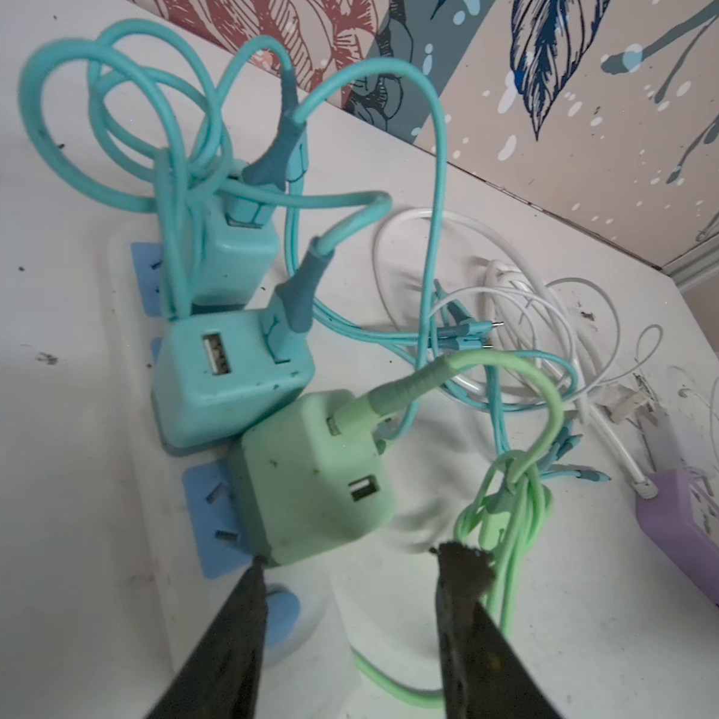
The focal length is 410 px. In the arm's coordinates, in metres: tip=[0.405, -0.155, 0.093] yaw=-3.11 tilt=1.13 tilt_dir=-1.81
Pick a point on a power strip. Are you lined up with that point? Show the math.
Power strip: at (205, 529)
Where the gripper would land, going straight down: (238, 608)
Offset right in the picture ≈ -0.022 m
Offset up in the picture ≈ 0.019 m
Picture right, in the arm's axes = (cos(yaw), sin(yaw)) = (cos(-3.11), sin(-3.11)) = (-1.000, -0.032)
Picture up, in the arm's axes = (-sin(yaw), cos(yaw)) = (0.032, -1.000)
Move = offset right × picture right + offset up × picture up = -0.022 × (-1.000, -0.032) + 0.019 × (0.032, -1.000) = (0.023, -0.018) m
New position = tip + move = (0.405, -0.155) + (0.023, -0.018) = (0.428, -0.173) m
Length of the move = √(0.023² + (-0.018)²) = 0.029 m
Lined up (within 0.02 m)? 0.029 ≥ 0.02, so no
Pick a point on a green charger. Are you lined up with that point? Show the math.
Green charger: at (311, 480)
Where the gripper would land, going straight down: (238, 608)
Offset right in the picture ≈ -0.002 m
Offset up in the picture ≈ 0.027 m
Picture right, in the arm's axes = (cos(yaw), sin(yaw)) = (cos(-3.11), sin(-3.11)) = (-1.000, -0.032)
Picture up, in the arm's axes = (-sin(yaw), cos(yaw)) = (0.032, -1.000)
Move = offset right × picture right + offset up × picture up = -0.002 × (-1.000, -0.032) + 0.027 × (0.032, -1.000) = (0.003, -0.027) m
New position = tip + move = (0.405, -0.155) + (0.003, -0.027) = (0.408, -0.182) m
Length of the move = √(0.003² + (-0.027)²) = 0.027 m
Lined up (within 0.02 m)? 0.027 ≥ 0.02, so no
